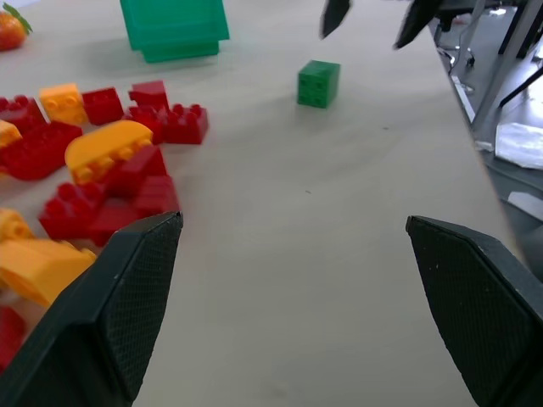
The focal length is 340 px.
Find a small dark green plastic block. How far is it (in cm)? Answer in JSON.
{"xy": [319, 76], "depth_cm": 30.4}
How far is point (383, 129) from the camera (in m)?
0.300
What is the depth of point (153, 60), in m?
0.408
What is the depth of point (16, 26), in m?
0.471
